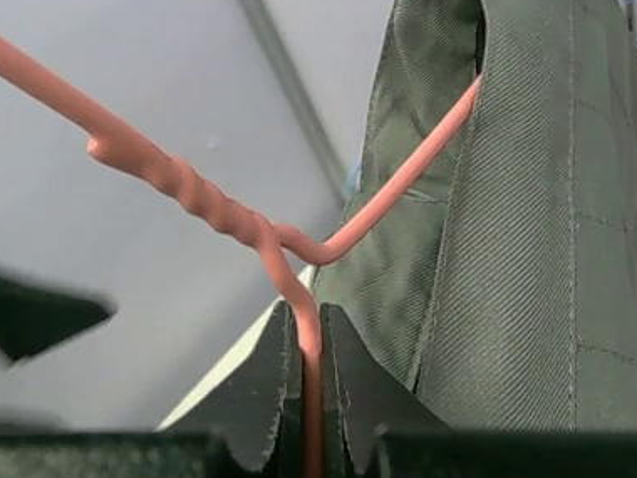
- The surface at <222, 416> is how far from the camera in centimeters? Digits only.
= 8.3
- Is the surface at <191, 359> farther from the camera than the surface at <138, 9>, or is it the other way around?
= surface at <191, 359>
- What's the camera's distance to the surface at <200, 32> in centimeters? Digits only.
= 101.2
